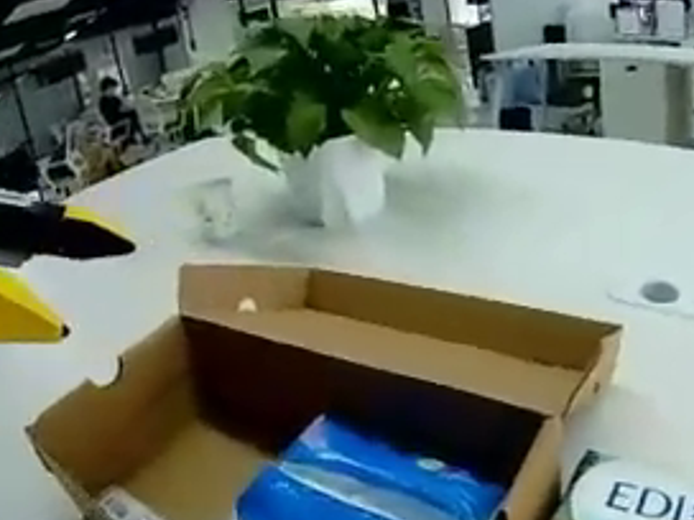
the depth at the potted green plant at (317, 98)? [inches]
approximately 25.9in
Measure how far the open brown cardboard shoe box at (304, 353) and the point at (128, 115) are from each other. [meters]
approximately 5.759m
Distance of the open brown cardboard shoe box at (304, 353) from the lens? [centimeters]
approximately 32.6cm
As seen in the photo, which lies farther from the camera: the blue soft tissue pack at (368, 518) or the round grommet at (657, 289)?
the round grommet
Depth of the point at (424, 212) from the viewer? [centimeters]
approximately 75.1cm
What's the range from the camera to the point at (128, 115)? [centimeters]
approximately 533.3cm
